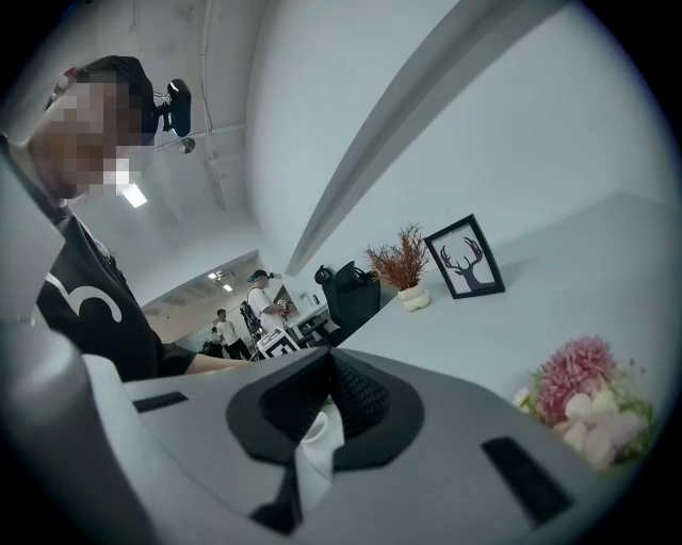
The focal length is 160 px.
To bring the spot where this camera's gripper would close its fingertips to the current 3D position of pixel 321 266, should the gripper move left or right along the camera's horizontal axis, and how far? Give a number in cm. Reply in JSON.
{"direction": "left", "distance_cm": 13.1}

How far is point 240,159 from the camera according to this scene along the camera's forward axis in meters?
1.824

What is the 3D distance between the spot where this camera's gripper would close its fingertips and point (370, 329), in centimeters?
52.3

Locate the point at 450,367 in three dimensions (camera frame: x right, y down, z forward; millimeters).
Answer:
(201, 168, 220)

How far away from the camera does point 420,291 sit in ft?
1.579

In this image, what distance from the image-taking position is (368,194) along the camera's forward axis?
0.877 meters

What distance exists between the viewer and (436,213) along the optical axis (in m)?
0.626

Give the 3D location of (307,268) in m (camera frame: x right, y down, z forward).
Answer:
(-0.373, -0.039, 2.166)

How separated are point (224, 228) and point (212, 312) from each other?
2.636 meters

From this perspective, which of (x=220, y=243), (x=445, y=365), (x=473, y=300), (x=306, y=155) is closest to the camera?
(x=445, y=365)

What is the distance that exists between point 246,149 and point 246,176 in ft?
1.566

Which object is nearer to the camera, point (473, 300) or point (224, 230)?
point (473, 300)

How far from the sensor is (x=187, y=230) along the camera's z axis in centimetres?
226.0

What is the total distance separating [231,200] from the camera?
8.242ft

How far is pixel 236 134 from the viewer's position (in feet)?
4.705

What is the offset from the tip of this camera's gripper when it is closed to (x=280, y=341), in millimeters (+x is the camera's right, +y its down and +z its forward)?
(-102, 88, 195)

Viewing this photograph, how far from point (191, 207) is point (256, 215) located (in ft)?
4.084

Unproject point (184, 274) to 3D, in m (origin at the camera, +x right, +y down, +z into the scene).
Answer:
(-2.520, 0.041, 2.127)

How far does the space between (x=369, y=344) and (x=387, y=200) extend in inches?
28.08

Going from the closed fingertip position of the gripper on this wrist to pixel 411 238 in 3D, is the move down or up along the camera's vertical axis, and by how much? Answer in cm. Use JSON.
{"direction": "up", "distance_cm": 16.0}

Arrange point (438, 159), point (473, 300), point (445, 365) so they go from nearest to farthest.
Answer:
point (445, 365) → point (473, 300) → point (438, 159)

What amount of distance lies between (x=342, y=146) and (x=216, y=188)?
2.662 metres

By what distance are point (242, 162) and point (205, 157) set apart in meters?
0.543

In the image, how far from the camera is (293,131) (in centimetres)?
87.4

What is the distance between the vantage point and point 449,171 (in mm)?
503

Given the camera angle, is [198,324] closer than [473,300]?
No

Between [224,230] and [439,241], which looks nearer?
[439,241]
